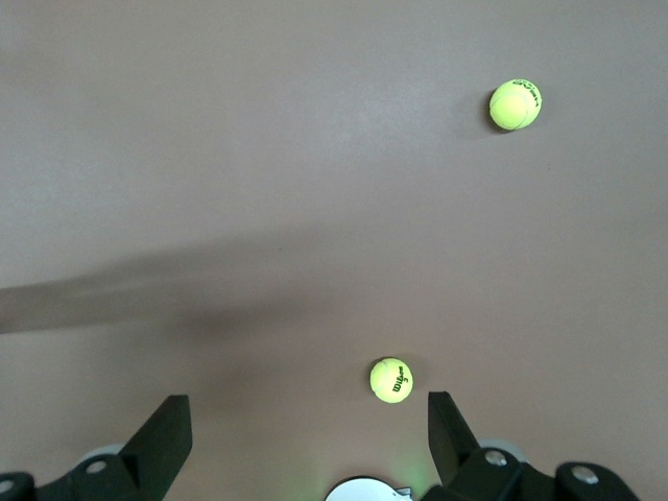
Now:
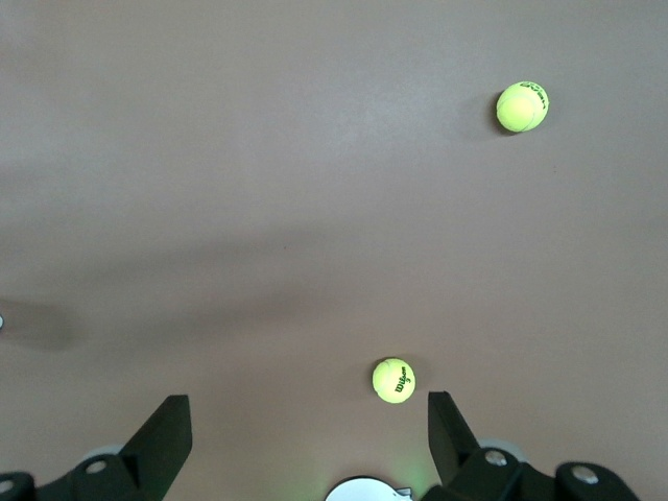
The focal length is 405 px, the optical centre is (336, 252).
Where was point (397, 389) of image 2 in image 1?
[394, 389]
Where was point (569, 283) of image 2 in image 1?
[565, 280]
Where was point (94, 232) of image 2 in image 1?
[90, 236]
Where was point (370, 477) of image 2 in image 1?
[369, 477]
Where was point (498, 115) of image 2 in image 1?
[491, 113]
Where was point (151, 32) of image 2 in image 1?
[144, 36]
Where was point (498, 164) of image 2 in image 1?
[492, 162]
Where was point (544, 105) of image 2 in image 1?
[537, 103]
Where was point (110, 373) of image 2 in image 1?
[108, 376]
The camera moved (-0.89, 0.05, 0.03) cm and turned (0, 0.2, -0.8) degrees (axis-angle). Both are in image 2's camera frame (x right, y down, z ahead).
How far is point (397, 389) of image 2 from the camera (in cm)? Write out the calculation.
In image 1: (394, 389)
Lens distortion: small
Without the rotation = (394, 389) rotated by (0, -0.2, 0.8) degrees = (391, 390)
Disparity in x = 391 - 397 = -6 px, too small to triangulate
Estimated depth ≈ 62.8 cm
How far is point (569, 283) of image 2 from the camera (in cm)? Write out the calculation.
In image 1: (565, 280)
Lens distortion: small
Without the rotation = (565, 280) rotated by (0, -0.2, 0.8) degrees = (563, 283)
Disparity in x = 563 - 569 = -6 px, too small to triangulate
Estimated depth ≈ 65.5 cm
